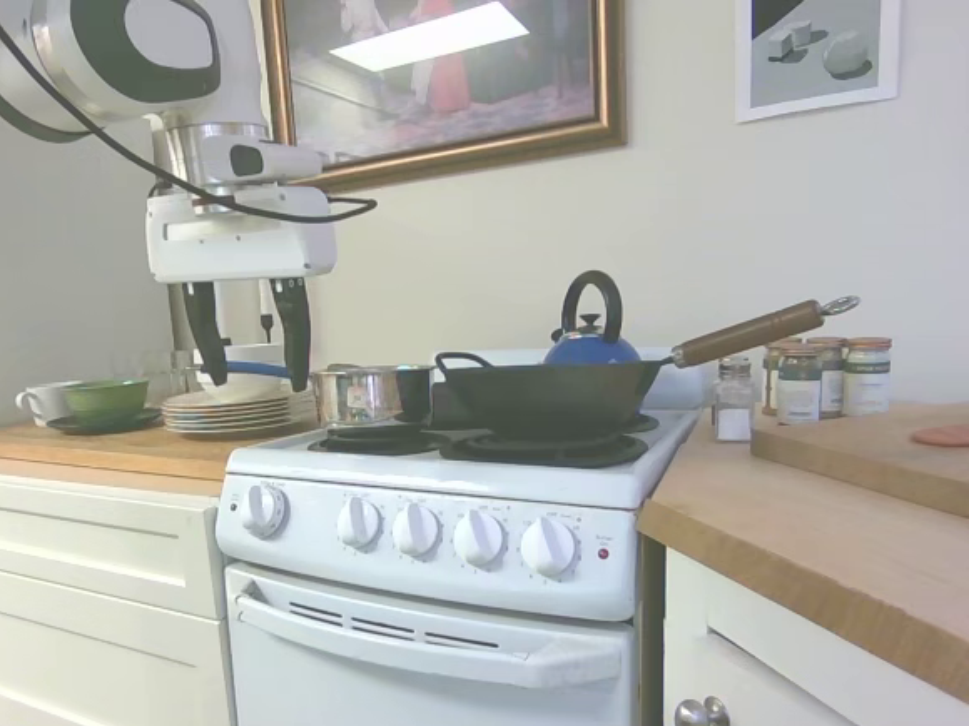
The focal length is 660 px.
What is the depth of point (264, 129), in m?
0.556
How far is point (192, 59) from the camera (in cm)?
47.3
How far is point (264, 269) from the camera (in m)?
0.558
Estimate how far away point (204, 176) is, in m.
0.534
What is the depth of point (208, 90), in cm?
49.8
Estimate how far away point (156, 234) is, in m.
0.609
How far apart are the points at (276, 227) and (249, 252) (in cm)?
3.7
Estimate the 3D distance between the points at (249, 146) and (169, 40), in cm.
8.8
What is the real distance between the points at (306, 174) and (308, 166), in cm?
0.7
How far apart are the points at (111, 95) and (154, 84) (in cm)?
3.2
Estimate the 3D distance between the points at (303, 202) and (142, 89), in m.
0.132
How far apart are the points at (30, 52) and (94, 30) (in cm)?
6.5
